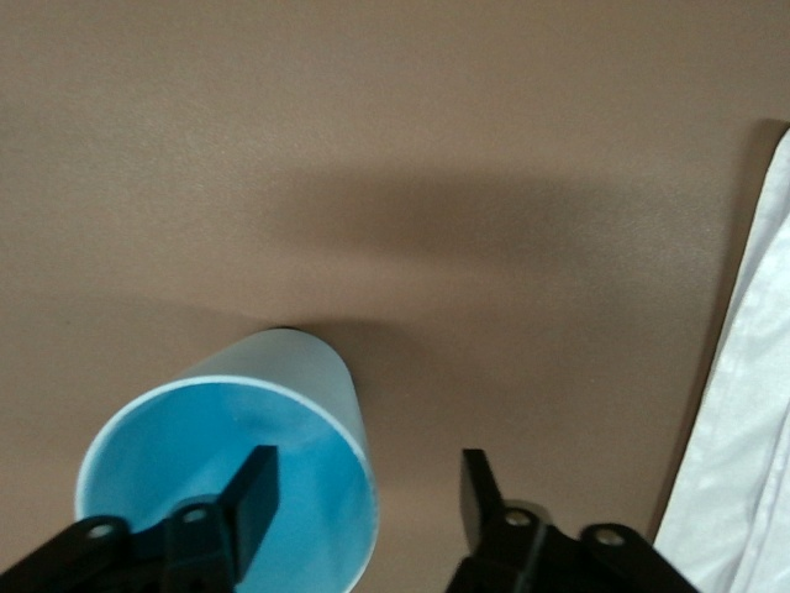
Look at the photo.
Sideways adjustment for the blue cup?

18 mm left

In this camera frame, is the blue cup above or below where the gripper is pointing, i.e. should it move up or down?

up

